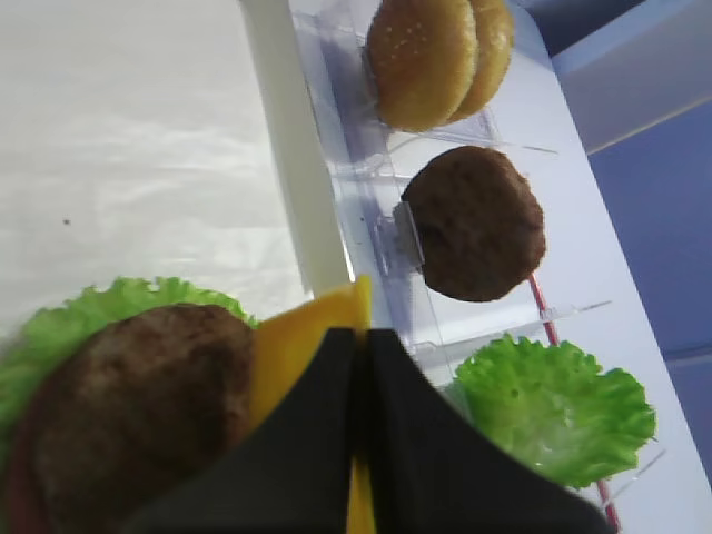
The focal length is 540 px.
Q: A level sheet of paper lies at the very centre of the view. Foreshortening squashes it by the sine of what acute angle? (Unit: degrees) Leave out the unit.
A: 44
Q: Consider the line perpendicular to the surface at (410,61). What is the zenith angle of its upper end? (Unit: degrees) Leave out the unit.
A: 85
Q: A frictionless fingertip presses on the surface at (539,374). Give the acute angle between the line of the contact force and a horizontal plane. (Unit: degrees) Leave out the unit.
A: 14
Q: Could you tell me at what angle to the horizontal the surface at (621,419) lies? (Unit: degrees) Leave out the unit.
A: 60
